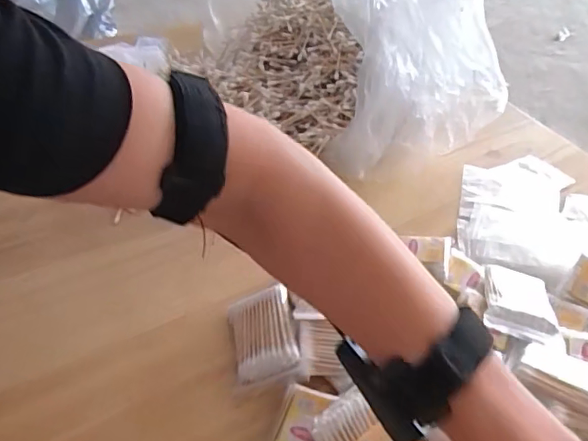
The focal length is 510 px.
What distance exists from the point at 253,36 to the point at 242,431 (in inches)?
19.48

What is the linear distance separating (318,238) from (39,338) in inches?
11.98

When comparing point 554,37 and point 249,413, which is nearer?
point 249,413

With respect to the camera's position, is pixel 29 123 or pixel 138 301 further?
pixel 138 301

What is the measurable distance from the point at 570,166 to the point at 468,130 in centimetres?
19.6

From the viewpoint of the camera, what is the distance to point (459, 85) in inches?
23.31

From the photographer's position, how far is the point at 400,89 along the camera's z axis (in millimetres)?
535

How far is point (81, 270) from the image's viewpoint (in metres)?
0.481

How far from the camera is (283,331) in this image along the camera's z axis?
41.7cm

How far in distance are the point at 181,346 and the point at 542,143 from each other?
1.868 ft

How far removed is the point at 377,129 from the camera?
0.545m

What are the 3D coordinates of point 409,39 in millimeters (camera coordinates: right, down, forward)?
(118, -184, 527)

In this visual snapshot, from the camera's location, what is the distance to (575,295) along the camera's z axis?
0.477 meters

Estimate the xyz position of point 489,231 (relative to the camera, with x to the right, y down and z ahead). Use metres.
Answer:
(0.210, 0.012, 0.551)

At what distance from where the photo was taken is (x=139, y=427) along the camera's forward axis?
385 mm

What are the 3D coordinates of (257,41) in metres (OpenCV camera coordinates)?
(-0.048, -0.234, 0.678)

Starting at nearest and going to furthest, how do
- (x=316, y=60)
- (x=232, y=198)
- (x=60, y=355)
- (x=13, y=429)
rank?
(x=232, y=198) < (x=13, y=429) < (x=60, y=355) < (x=316, y=60)

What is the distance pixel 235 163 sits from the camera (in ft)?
0.808

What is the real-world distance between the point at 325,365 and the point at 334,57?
0.412 metres

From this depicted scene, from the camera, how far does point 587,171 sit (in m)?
0.687

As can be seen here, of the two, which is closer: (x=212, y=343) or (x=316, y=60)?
(x=212, y=343)

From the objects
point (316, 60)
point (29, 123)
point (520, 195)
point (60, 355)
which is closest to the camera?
point (29, 123)

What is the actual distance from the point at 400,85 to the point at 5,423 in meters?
0.460
